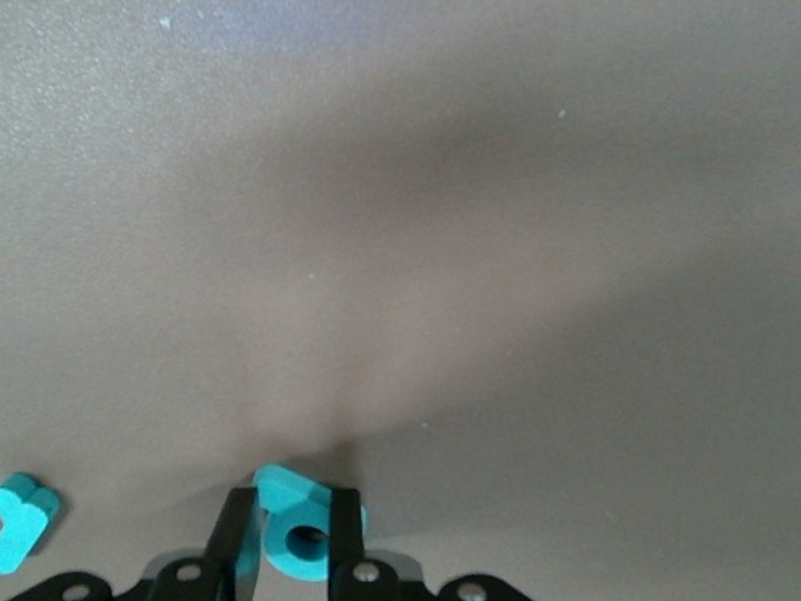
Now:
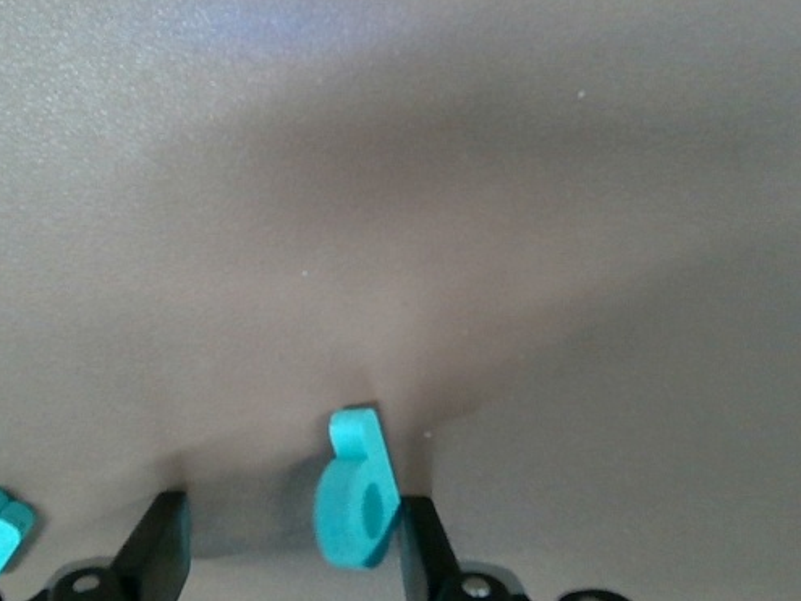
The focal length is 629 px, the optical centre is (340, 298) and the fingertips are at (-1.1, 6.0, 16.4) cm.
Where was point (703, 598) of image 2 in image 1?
[679, 578]
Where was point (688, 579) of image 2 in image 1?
[666, 559]
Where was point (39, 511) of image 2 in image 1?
[64, 496]
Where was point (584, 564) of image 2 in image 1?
[569, 546]
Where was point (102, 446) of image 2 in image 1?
[124, 435]
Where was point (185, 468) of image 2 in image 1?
[200, 457]
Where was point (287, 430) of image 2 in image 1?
[295, 419]
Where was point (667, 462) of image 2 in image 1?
[644, 450]
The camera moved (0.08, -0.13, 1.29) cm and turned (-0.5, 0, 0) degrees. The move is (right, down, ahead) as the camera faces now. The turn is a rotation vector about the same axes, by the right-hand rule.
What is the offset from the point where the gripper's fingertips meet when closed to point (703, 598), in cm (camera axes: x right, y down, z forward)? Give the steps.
Match in image 1: (679, 578)
Lens distortion: small
Without the rotation = (679, 578) rotated by (0.5, 0, 0) degrees = (678, 571)
Parallax in y = 571 - 598 = -27 px
Pixels from centre = 571 - 298 = 273 px
Depth = (focal length · move down - pixels from centre · move ahead) / parallax = (629 · (-0.13) - 273 · 1.29) / (-27) = (-81.77 - 352.17) / (-27) = -433.94 / (-27) = 16.1 cm
Right of the camera ≈ 9.4 cm
Down from the camera ≈ 7.8 cm
From the fingertips = (right, down, depth) - fingertips = (9.4, 7.8, 16.1) - (-1.1, 6.0, 16.4) = (10.5, 1.8, -0.3) cm
Between the fingers? no
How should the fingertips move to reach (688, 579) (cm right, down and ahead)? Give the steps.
Match in image 1: (666, 559)
Lens distortion: small
Without the rotation = (666, 559) rotated by (0.5, 0, 0) degrees = (665, 553)
Parallax in y = 553 - 579 = -26 px
Pixels from centre = 553 - 298 = 255 px
Depth = (focal length · move down - pixels from centre · move ahead) / parallax = (629 · (-0.13) - 255 · 1.29) / (-26) = (-81.77 - 328.95) / (-26) = -410.72 / (-26) = 15.8 cm
Right of the camera ≈ 8.9 cm
Down from the camera ≈ 7.1 cm
From the fingertips = (right, down, depth) - fingertips = (8.9, 7.1, 15.8) - (-1.1, 6.0, 16.4) = (10.0, 1.1, -0.6) cm
Between the fingers? no
